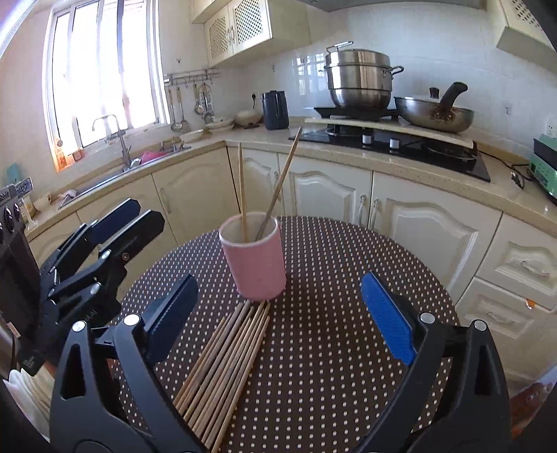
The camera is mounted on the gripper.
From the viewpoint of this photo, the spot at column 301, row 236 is 44 cm away.
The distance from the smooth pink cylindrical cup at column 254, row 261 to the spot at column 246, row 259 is 1 cm.
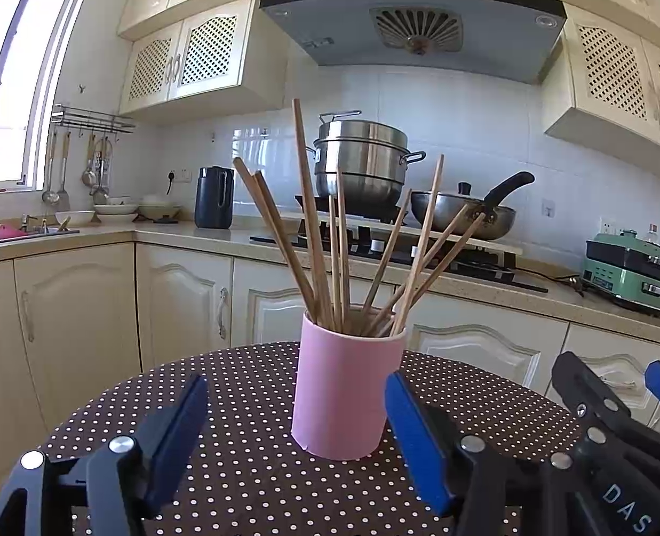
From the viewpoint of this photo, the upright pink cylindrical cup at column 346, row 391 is 22 cm away.
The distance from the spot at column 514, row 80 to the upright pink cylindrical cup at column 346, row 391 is 135 cm.
